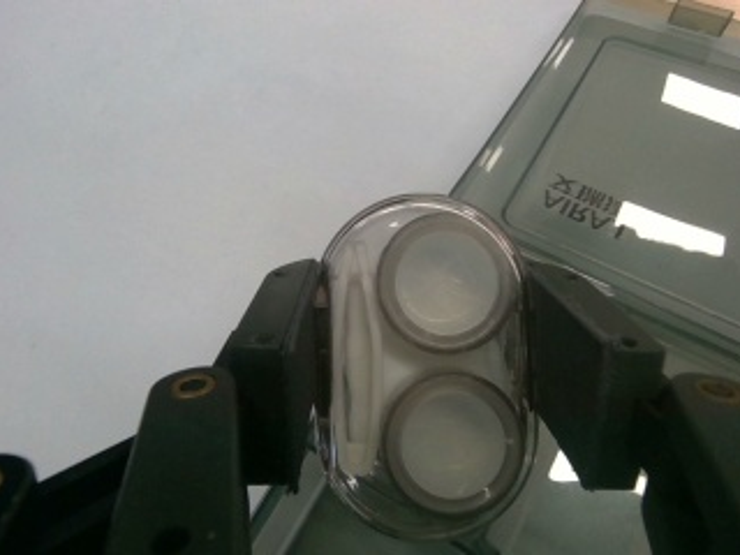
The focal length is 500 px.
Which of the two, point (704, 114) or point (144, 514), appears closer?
point (144, 514)

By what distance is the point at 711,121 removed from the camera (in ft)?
0.596

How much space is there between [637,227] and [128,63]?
0.224m

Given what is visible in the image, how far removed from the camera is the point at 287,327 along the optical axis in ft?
0.256

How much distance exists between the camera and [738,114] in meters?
0.182

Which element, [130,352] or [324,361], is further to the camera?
[130,352]

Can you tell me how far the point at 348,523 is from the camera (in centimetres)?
14.3

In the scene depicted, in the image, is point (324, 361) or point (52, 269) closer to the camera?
point (324, 361)

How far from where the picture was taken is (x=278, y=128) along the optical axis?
0.667 ft

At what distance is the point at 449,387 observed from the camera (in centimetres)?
9.1

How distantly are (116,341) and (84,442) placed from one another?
34 millimetres

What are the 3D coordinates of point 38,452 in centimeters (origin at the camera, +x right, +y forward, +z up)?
(-10.8, 16.3, -5.7)

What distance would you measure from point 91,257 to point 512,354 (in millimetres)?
164

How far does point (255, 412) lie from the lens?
0.074 metres

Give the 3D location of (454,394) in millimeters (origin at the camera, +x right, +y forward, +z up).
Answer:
(15, 91, -21)

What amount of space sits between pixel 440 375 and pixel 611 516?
0.084 meters

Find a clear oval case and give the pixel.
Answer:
(424, 368)

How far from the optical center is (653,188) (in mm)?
173
